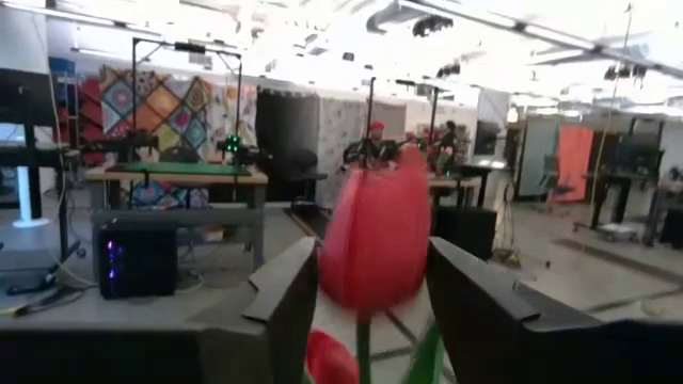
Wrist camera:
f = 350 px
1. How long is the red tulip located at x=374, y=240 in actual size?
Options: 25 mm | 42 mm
42 mm
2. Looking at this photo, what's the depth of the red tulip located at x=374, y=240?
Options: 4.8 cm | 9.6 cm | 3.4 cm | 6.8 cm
9.6 cm
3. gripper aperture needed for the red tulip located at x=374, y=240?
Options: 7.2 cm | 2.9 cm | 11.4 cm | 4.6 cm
2.9 cm
